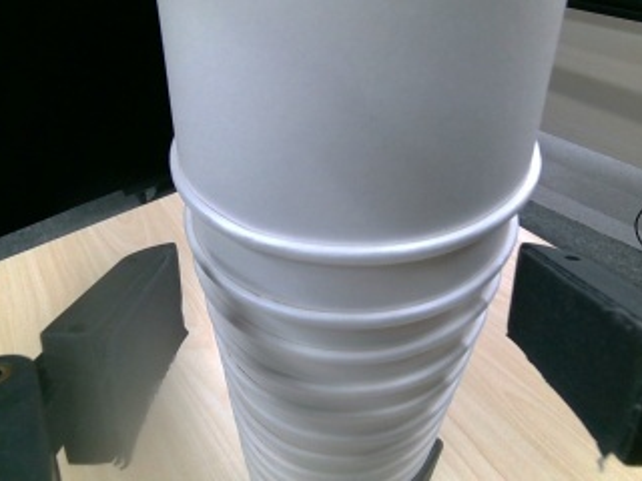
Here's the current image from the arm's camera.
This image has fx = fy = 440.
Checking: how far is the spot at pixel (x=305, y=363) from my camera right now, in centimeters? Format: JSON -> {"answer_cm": 8.2}
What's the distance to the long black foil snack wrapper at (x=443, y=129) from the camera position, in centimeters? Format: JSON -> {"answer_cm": null}
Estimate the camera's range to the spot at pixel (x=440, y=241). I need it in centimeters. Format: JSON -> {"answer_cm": 6.5}
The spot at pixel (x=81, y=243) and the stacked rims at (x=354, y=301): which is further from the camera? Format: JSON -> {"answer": "spot at pixel (x=81, y=243)"}
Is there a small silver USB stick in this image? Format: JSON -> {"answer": false}
